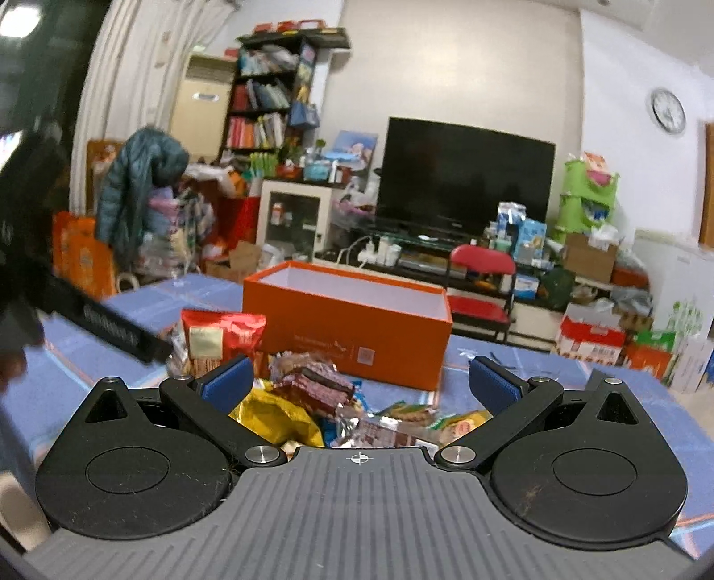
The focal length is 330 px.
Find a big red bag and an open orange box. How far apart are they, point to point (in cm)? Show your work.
Big red bag: pixel (219, 339), depth ≈ 29.9 cm
Open orange box: pixel (353, 330), depth ≈ 42.5 cm
Difference in the image plane ≈ 12.7 cm
Depth difference = 42.5 - 29.9 = 12.6 cm
Total distance = √(difference in the image plane² + depth difference²) = √(12.7² + 12.6²) = 17.9 cm
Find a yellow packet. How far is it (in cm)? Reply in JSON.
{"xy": [277, 417], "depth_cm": 26.3}
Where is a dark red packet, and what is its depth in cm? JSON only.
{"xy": [313, 388], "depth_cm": 29.7}
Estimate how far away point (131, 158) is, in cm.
117.8
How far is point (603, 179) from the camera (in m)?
1.561
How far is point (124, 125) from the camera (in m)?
1.672
